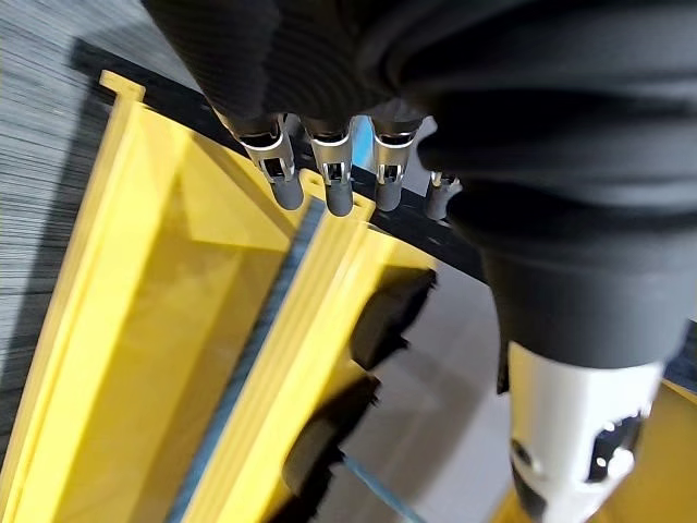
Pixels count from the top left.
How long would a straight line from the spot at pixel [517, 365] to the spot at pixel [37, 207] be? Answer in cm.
69.8 cm
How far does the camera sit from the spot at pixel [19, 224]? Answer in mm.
512 mm
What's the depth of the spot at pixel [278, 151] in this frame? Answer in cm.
12.9 cm
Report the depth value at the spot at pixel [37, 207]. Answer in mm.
519 mm
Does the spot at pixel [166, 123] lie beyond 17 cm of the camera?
yes
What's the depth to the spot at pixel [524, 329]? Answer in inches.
2.4 in
